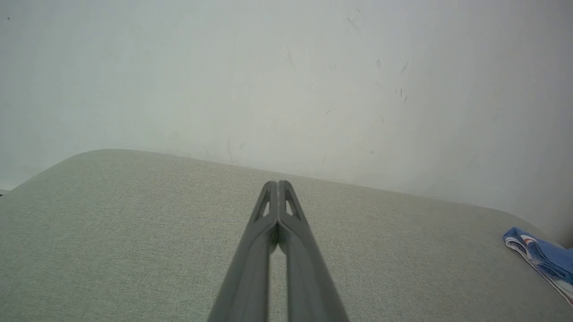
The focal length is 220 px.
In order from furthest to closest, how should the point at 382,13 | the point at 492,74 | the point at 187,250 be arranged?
the point at 492,74 → the point at 382,13 → the point at 187,250

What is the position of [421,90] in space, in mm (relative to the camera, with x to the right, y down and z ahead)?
(329, -199, 524)

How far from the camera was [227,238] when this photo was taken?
0.277m

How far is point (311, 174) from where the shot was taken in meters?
0.645

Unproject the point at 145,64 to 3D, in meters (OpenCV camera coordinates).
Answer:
(-0.331, -0.254, 0.504)

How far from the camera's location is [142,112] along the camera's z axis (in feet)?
1.835

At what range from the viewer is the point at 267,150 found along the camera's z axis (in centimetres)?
60.9

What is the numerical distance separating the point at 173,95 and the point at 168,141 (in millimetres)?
132

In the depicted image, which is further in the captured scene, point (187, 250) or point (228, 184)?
point (228, 184)

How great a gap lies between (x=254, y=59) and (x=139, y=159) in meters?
0.326

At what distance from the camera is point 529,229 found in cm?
47.5

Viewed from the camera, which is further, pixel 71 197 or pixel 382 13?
pixel 382 13

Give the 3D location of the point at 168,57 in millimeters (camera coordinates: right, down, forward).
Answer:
(-273, -264, 496)

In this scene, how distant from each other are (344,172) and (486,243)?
34.8cm

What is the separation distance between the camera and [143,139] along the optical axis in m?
0.599

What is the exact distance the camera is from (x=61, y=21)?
0.457m

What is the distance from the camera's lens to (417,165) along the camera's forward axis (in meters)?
0.625

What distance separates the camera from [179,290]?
211mm

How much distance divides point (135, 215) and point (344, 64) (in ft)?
1.641

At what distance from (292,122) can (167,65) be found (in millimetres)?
327

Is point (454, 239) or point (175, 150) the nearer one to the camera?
point (454, 239)

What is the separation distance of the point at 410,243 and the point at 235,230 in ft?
0.878

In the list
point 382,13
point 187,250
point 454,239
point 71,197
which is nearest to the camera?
point 187,250
